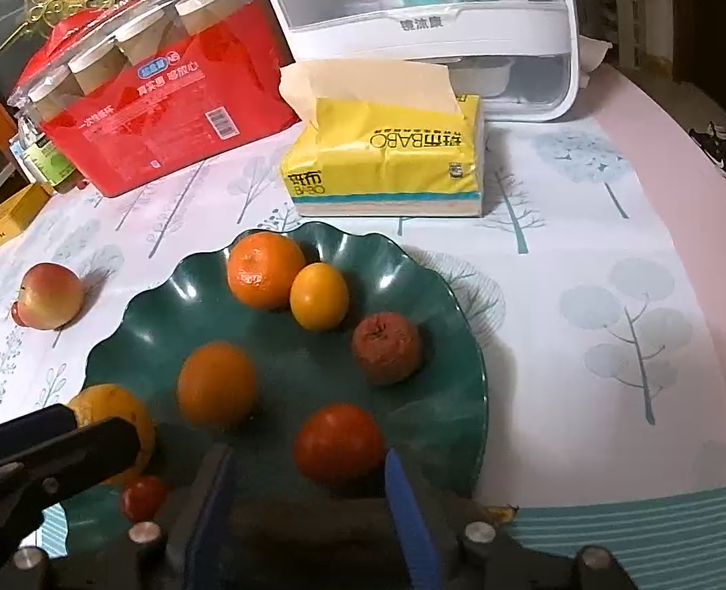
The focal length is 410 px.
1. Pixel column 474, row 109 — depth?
26.3 centimetres
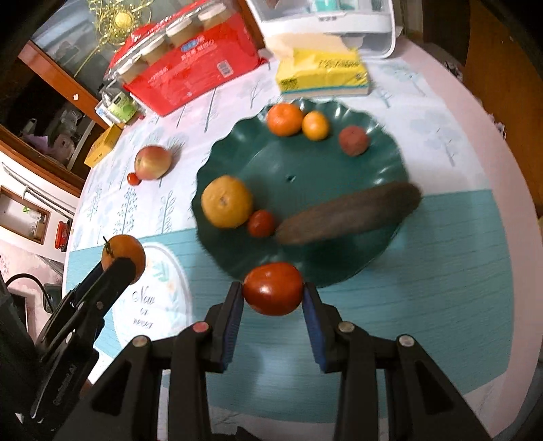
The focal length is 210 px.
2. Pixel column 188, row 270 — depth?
24.4 centimetres
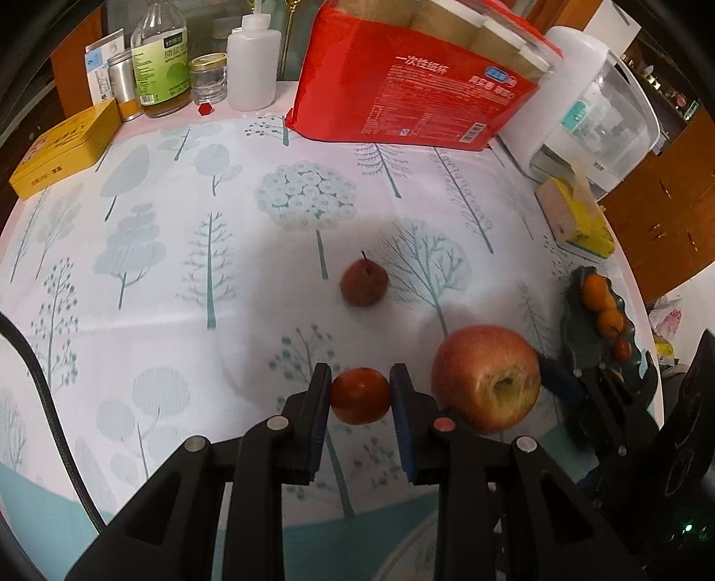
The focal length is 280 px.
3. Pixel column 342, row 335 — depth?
18.0 centimetres
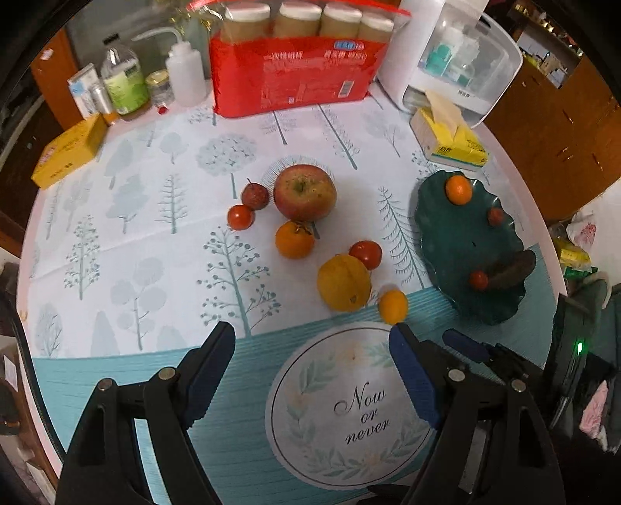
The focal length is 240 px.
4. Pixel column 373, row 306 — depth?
25.4 centimetres
